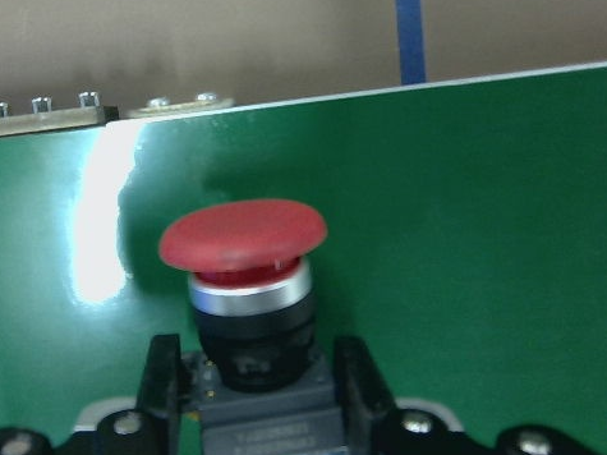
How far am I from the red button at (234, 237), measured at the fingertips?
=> 44 millimeters
